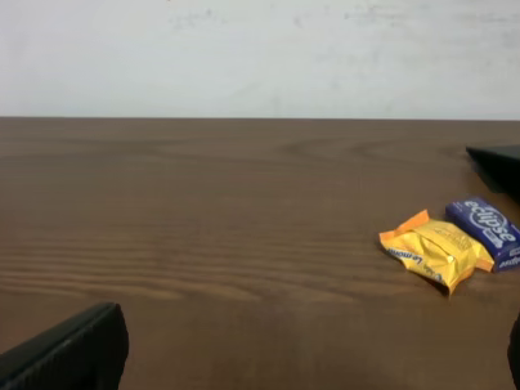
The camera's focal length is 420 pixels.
### If I flick the purple chocolate bar at column 475, row 216 sideways toward whichever left-or-right border of the image is farthest, does it go right or left?
left

### Does the left half of the photo contain less or more of the purple chocolate bar at column 475, row 216 than the right half?
less

